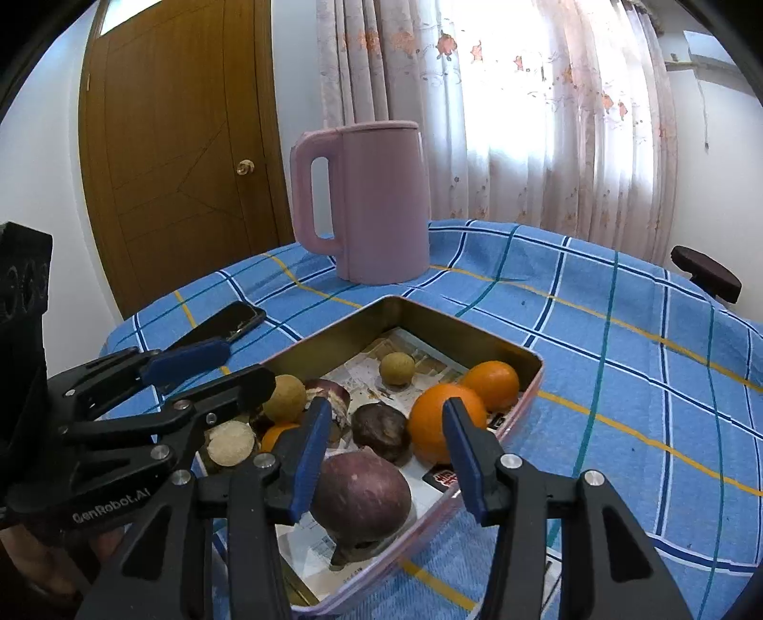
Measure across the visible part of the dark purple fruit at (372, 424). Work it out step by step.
Physical size ≈ 4.0 cm
Opposite edges: (352, 414), (410, 444)
Apparent size = √((410 − 352)² + (444 − 414)²) = 65 px
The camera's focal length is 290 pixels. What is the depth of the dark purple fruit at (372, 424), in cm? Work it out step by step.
Distance from the camera = focal length × physical size / apparent size = 290 × 4.0 / 65 = 17.8 cm
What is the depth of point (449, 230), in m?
0.44
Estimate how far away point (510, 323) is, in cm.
28.4
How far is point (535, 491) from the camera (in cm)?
6.1
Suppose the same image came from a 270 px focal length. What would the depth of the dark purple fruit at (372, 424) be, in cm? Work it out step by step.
Distance from the camera = focal length × physical size / apparent size = 270 × 4.0 / 65 = 16.6 cm
